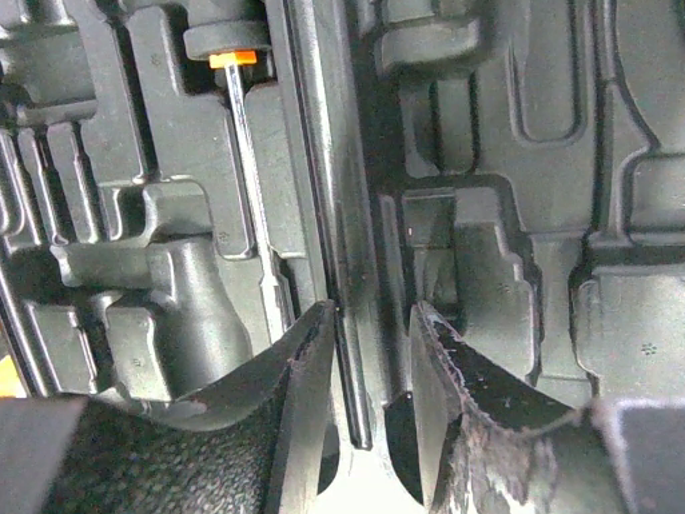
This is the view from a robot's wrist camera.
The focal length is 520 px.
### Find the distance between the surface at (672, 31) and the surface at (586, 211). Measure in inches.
About 1.9 inches.

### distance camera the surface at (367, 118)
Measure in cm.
About 13.6 centimeters.

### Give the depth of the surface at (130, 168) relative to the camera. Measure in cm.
About 17.3 centimeters.

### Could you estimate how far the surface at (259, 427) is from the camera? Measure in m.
About 0.063 meters.

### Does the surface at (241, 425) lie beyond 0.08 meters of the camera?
No.

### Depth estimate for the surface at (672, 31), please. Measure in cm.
About 11.8 centimeters.

